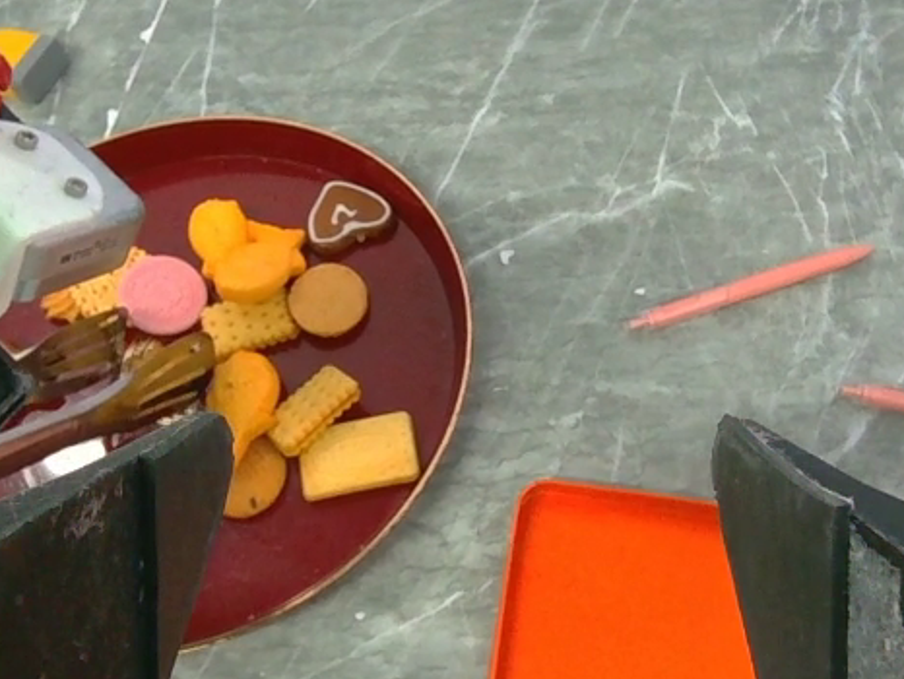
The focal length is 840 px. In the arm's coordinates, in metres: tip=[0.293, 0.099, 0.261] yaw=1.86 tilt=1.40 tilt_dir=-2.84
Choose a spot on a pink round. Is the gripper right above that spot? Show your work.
Pink round: at (163, 286)
Where the gripper would land: (522, 665)
Offset right in the image ≈ -0.187 m
Offset up in the image ≈ 0.186 m
Image right, in the arm's axes = (cos(yaw), sin(yaw)) = (cos(1.86), sin(1.86)) = (-0.285, 0.958)
Image up, in the arm's axes = (-sin(yaw), cos(yaw)) = (-0.958, -0.285)
Move = offset right × image right + offset up × image up = -0.187 × (-0.285, 0.958) + 0.186 × (-0.958, -0.285) = (-0.125, -0.232) m
Goal = tip + move = (0.293, 0.099) + (-0.125, -0.232) = (0.168, -0.133) m
Length of the move = √((-0.125)² + (-0.232)²) = 0.264 m
Lined up (within 0.02 m)? 0.264 ≥ 0.02, so no
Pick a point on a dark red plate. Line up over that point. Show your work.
Dark red plate: at (255, 160)
Where the gripper would land: (522, 665)
Offset right in the image ≈ -0.157 m
Offset up in the image ≈ 0.282 m
Image right, in the arm's axes = (cos(yaw), sin(yaw)) = (cos(1.86), sin(1.86)) = (-0.285, 0.958)
Image up, in the arm's axes = (-sin(yaw), cos(yaw)) = (-0.958, -0.285)
Move = offset right × image right + offset up × image up = -0.157 × (-0.285, 0.958) + 0.282 × (-0.958, -0.285) = (-0.225, -0.231) m
Goal = tip + move = (0.293, 0.099) + (-0.225, -0.231) = (0.068, -0.132) m
Length of the move = √((-0.225)² + (-0.231)²) = 0.322 m
Already lined up (within 0.02 m)? 0.322 ≥ 0.02, so no
